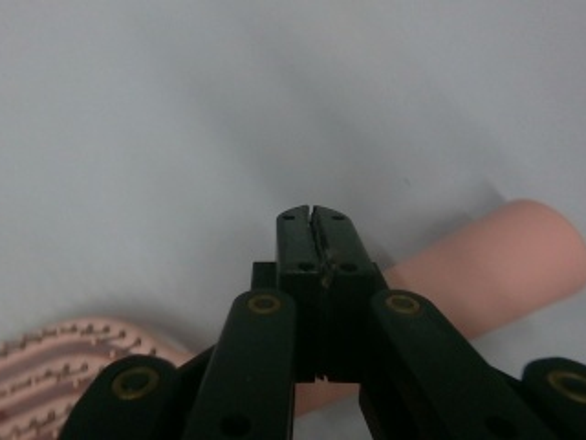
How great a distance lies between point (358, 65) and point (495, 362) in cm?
10.5

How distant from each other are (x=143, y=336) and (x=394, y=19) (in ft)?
0.44

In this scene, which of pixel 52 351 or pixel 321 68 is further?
pixel 321 68

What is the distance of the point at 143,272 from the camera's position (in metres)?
0.11

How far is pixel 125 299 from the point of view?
11.2 centimetres

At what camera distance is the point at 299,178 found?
0.416 ft

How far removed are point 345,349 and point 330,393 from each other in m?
0.03

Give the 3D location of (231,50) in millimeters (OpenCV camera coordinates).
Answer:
(-21, -57, 133)

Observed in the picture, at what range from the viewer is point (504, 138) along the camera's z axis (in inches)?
5.49

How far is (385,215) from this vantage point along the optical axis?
128 mm

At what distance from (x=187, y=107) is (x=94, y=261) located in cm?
5.6

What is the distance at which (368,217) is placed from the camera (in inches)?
5.01

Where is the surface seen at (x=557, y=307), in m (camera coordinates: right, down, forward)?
(0.083, 0.027, 0.129)

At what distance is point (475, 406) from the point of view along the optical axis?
48mm

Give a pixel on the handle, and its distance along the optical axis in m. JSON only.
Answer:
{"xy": [488, 266], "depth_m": 0.118}

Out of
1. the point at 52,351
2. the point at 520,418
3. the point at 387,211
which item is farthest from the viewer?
the point at 387,211

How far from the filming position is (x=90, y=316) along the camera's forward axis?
0.11 m

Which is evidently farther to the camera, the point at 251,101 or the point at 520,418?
the point at 251,101
